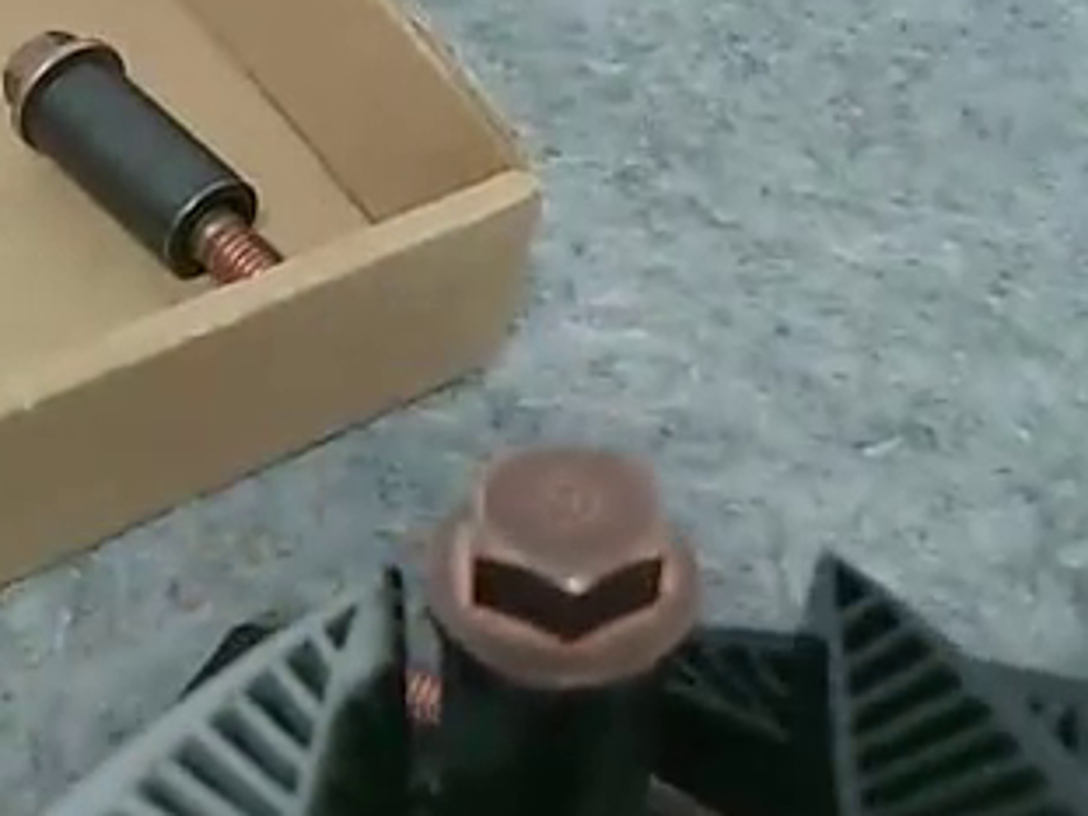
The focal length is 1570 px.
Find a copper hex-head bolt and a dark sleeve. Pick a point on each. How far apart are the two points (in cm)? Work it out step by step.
Copper hex-head bolt: pixel (561, 569), depth ≈ 10.7 cm
Dark sleeve: pixel (533, 775), depth ≈ 11.5 cm
Difference in the image plane ≈ 1.6 cm
Depth difference = 11.5 − 10.7 = 0.8 cm
Straight-line distance = √(difference in the image plane² + depth difference²) = √(1.6² + 0.8²) = 1.8 cm
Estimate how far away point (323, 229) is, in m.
0.259
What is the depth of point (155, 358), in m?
0.184
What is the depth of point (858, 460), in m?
0.238
